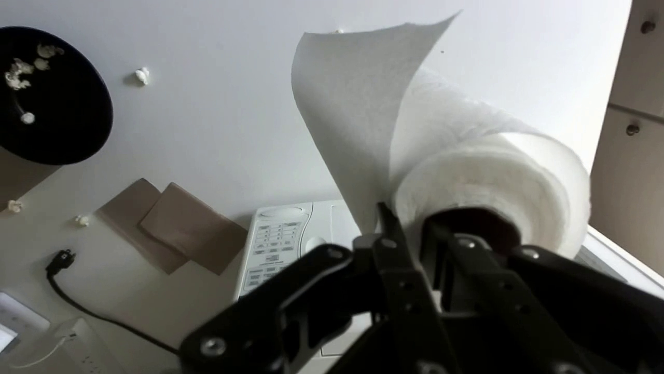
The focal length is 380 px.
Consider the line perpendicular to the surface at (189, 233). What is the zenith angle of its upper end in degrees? 2°
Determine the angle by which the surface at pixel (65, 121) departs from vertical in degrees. 83°
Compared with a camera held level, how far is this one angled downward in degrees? 66°
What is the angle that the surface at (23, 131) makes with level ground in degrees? 36°
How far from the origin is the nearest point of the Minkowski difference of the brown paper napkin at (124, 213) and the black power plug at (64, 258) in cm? 8.9 centimeters
